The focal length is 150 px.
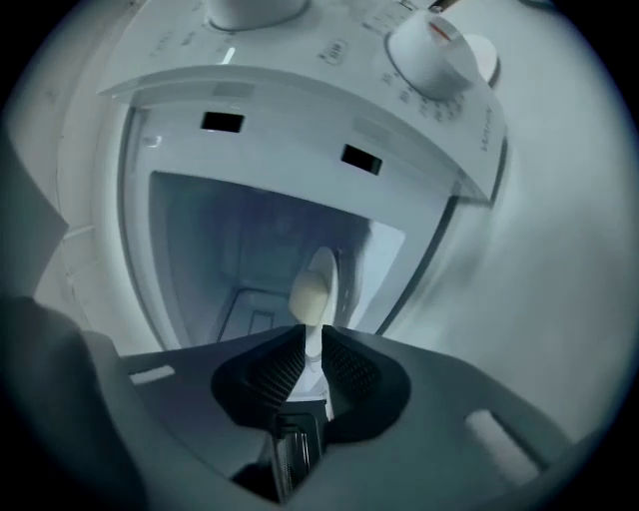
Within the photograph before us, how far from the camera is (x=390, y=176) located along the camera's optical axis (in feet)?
0.266

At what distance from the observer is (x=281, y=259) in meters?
0.384

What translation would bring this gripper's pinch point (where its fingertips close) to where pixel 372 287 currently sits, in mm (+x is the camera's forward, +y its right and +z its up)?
(19, 55, 23)

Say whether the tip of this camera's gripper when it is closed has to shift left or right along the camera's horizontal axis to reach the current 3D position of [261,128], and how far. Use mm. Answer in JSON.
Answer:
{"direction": "left", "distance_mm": 22}

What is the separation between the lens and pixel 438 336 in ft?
0.323

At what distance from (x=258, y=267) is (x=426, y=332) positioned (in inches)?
14.62

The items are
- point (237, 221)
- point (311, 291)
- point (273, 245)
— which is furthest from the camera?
point (273, 245)

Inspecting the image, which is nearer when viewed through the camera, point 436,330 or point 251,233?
point 436,330

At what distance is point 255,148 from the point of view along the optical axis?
6.6 centimetres

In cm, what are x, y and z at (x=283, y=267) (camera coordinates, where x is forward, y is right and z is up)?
(39.4, -9.3, -3.9)

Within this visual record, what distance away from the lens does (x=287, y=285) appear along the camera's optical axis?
41.6cm

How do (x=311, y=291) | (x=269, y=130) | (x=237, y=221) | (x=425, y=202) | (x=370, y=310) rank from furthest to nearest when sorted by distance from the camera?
1. (x=237, y=221)
2. (x=311, y=291)
3. (x=370, y=310)
4. (x=425, y=202)
5. (x=269, y=130)

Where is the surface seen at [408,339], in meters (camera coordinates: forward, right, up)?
(0.124, 0.090, -0.086)

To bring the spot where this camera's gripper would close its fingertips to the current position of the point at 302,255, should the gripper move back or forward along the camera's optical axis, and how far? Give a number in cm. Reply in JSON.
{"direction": "forward", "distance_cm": 27.8}

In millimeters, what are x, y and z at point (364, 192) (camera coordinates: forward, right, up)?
(84, 28, 36)

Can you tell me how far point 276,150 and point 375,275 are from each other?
118 millimetres

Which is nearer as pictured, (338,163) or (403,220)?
(338,163)

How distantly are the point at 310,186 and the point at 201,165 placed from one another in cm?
6.2

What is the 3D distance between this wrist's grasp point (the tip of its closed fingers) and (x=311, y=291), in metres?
0.073

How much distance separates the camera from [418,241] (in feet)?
0.343

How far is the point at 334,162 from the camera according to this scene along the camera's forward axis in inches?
2.92

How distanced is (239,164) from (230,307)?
13.25 inches

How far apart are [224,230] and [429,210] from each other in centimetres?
33.6

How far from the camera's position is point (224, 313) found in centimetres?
28.2

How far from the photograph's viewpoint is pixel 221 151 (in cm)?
6.2

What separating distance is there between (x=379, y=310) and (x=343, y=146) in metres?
0.135

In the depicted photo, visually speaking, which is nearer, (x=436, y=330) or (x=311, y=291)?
(x=436, y=330)
